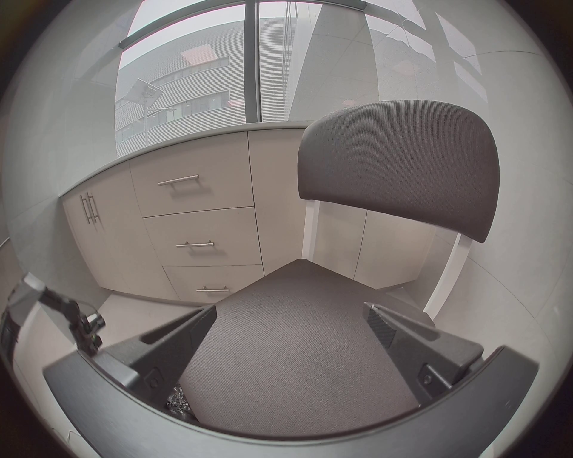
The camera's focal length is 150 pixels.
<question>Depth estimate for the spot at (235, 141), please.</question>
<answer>That's 38.2 cm.</answer>
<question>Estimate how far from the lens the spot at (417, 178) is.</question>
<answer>Its depth is about 18.4 cm.</answer>
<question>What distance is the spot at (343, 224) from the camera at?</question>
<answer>It's roughly 50.8 cm from the lens.</answer>
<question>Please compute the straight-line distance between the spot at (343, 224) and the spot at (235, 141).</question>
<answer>Roughly 42.4 cm in a straight line.</answer>
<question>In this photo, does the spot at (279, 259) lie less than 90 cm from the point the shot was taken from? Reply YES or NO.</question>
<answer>YES</answer>
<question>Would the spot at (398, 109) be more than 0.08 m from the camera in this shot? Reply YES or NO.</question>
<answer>YES</answer>
